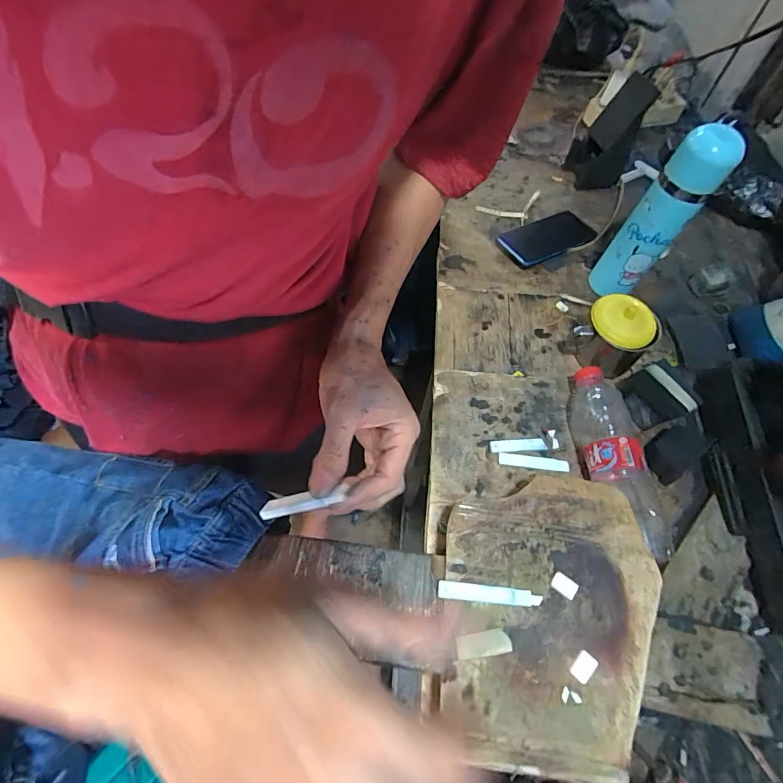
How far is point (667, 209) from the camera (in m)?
0.510
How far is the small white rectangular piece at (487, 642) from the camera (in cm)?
38.3
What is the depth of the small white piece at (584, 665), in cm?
37.1
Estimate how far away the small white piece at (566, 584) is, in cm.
39.9
